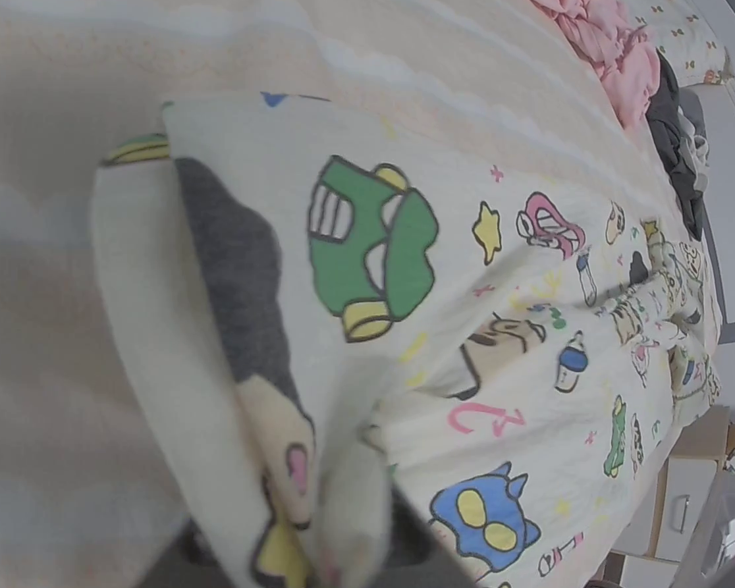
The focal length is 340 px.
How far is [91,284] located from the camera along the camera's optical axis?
0.064 metres

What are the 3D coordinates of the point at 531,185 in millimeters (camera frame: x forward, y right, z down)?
(157, 81, -51)

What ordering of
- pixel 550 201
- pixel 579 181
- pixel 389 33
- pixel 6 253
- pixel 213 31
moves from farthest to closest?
pixel 579 181 > pixel 550 201 > pixel 389 33 > pixel 213 31 > pixel 6 253

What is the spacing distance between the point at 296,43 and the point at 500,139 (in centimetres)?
11.9

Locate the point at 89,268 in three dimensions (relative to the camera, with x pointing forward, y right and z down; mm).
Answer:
(64, -65, -5)

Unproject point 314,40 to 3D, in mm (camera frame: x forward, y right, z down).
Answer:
(110, -17, -98)

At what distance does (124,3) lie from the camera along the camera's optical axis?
0.230ft

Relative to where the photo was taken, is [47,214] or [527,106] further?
[527,106]

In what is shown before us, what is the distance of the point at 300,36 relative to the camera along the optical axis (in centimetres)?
10.7

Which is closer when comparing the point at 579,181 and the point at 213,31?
the point at 213,31

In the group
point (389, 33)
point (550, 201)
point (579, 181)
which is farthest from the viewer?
point (579, 181)

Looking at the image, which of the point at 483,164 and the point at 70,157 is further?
the point at 483,164

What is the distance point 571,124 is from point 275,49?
0.254 metres

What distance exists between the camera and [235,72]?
91mm

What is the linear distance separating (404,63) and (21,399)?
185 millimetres

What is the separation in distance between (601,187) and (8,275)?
354 mm

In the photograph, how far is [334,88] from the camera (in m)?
0.112

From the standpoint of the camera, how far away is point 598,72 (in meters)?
0.352

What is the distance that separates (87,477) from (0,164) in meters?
0.082

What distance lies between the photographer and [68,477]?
55 mm

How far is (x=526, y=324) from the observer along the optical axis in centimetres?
17.5

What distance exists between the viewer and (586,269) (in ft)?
0.801

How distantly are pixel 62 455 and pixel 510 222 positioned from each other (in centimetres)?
18.8
